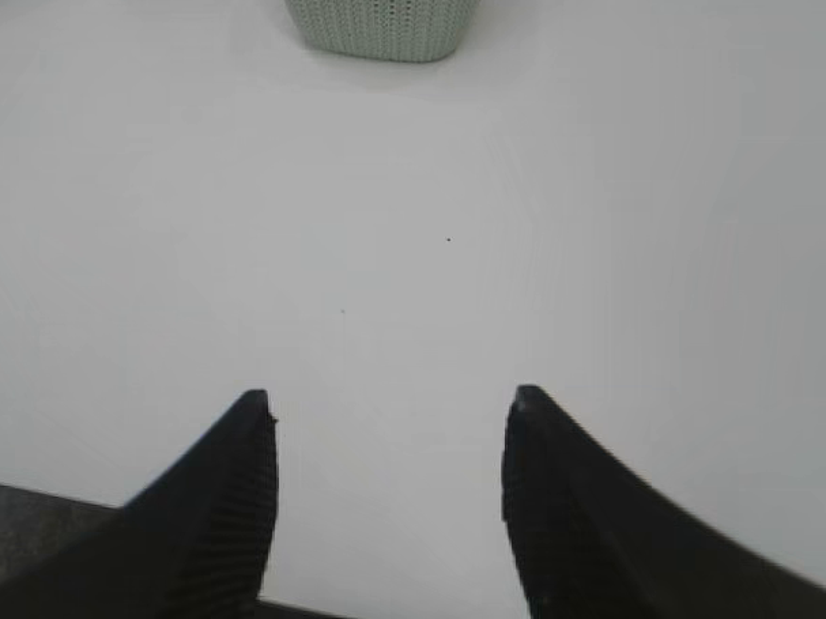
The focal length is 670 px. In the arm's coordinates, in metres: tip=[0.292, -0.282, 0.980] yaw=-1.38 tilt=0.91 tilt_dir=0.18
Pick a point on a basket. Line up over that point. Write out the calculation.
Basket: at (380, 19)
Spot straight below the gripper: (374, 537)
Gap right in the picture ~ 0.004 m
Gap up in the picture ~ 0.318 m
Picture right, in the arm's axes = (cos(yaw), sin(yaw)) = (cos(-1.38), sin(-1.38)) = (0.190, -0.982)
Picture up, in the arm's axes = (-sin(yaw), cos(yaw)) = (0.982, 0.190)
Move = gap right * picture right + gap up * picture up = 0.004 * (0.190, -0.982) + 0.318 * (0.982, 0.190) = (0.313, 0.056) m
Target = tip + move = (0.292, -0.282) + (0.313, 0.056) = (0.605, -0.226) m
Distance to move = sqrt(0.313**2 + 0.056**2) = 0.318 m
Already lined up (within 0.02 m)? 0.318 >= 0.02, so no
